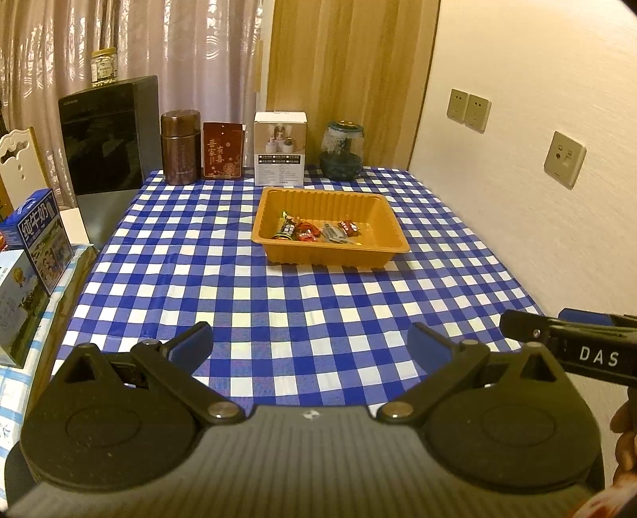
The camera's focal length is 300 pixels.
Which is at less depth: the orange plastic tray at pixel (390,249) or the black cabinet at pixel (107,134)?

the orange plastic tray

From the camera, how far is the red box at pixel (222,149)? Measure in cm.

73.7 cm

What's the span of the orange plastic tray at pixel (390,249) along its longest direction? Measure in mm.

275 mm

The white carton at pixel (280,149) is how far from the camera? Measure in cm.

73.4 cm

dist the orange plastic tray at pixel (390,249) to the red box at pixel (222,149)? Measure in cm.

51.8 cm

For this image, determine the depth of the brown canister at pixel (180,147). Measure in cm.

69.1 cm

